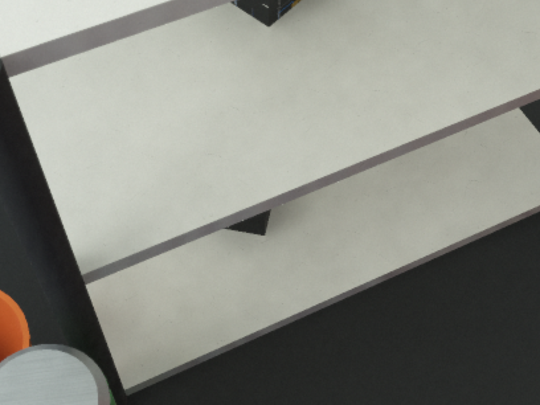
Please report the distance between the lens and the point at (127, 282). Use millimeters. Digits only. -> 501
I need to know which of the point at (185, 249) and the point at (162, 123) is farther from the camera. -> point at (185, 249)
Identify the one closer to the camera: the point at (111, 287) or the point at (70, 127). -> point at (70, 127)
Could you estimate how far the point at (11, 146) is from the camera? Use millimeters. Digits only. -> 262
